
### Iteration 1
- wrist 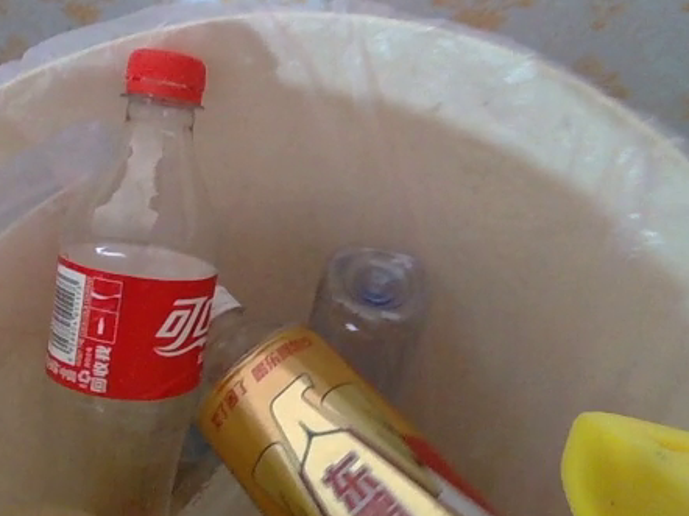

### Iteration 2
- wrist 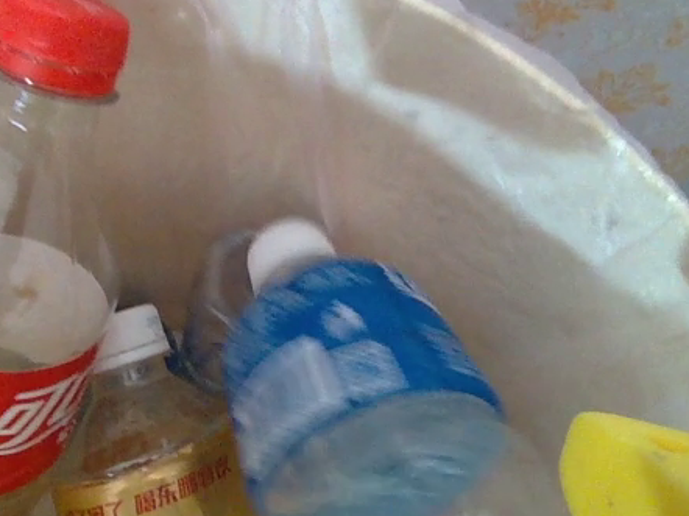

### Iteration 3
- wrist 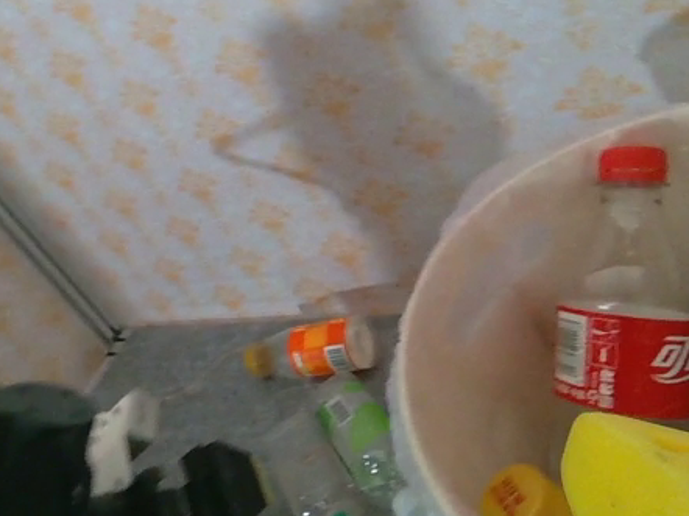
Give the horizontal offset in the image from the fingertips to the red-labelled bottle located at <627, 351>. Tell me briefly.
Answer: About 0.167 m right, I think.
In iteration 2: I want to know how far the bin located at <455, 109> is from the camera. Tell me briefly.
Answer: 0.143 m, roughly.
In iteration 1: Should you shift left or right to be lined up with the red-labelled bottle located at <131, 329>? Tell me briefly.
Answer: Left!
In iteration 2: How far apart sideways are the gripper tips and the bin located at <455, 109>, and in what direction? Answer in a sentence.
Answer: That's 0.046 m right.
